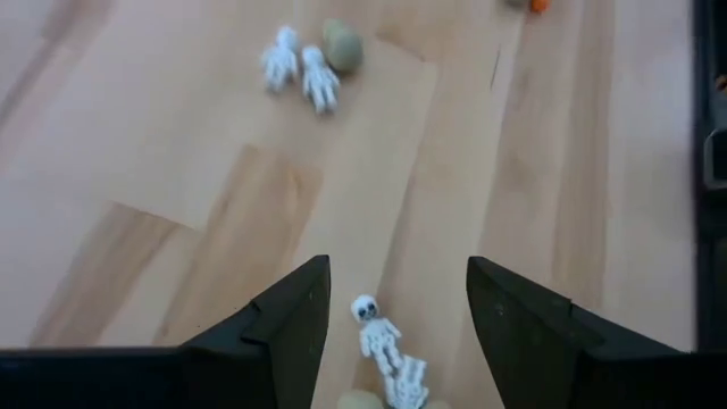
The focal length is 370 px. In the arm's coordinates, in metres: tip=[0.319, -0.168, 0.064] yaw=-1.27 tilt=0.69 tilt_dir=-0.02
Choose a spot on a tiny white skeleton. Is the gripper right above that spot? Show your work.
Tiny white skeleton: pixel (384, 345)
Spot straight below the gripper: (351, 291)
Offset right in the image ≈ 0.014 m
Offset up in the image ≈ -0.025 m
Image right, in the arm's axes = (cos(yaw), sin(yaw)) = (cos(-1.27), sin(-1.27)) = (0.296, -0.955)
Image up, in the arm's axes = (-sin(yaw), cos(yaw)) = (0.955, 0.296)
Move = offset right · image right + offset up · image up = 0.014 · (0.296, -0.955) + (-0.025) · (0.955, 0.296) = (-0.020, -0.021) m
New position = tip + move = (0.319, -0.168) + (-0.020, -0.021) = (0.299, -0.189) m
Distance to move = √((-0.020)² + (-0.021)²) = 0.029 m
Lined up (within 0.02 m)? 0.029 ≥ 0.02, so no
